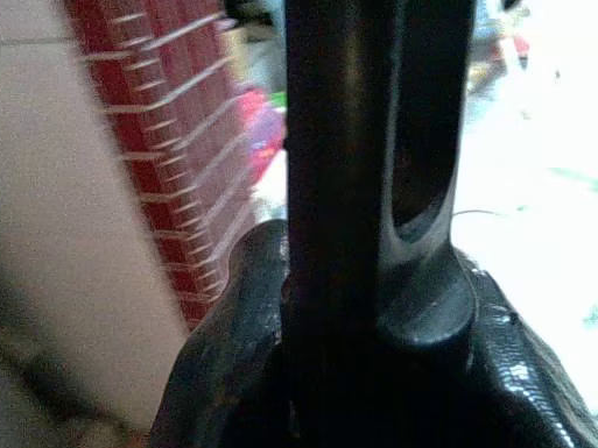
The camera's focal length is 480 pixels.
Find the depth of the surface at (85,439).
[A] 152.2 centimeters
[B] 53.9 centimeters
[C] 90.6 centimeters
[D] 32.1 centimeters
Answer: C
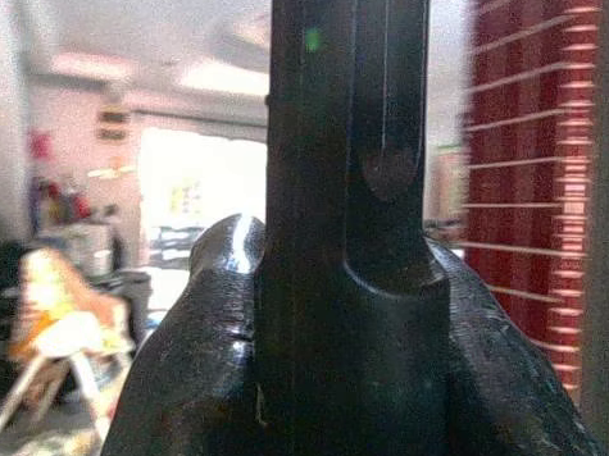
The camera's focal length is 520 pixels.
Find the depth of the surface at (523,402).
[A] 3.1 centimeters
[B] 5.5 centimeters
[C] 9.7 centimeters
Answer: B
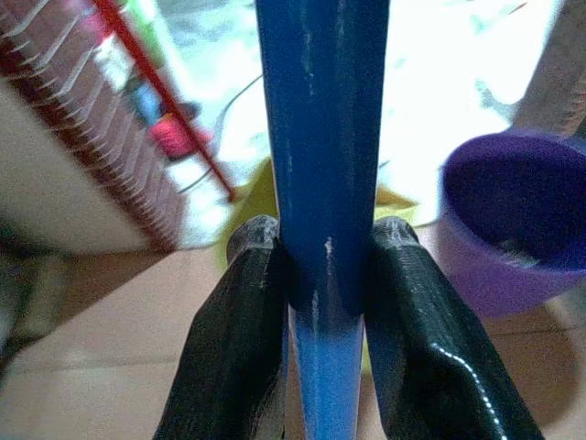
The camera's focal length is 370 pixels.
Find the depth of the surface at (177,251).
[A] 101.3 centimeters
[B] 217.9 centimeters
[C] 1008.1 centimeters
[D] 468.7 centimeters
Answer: A
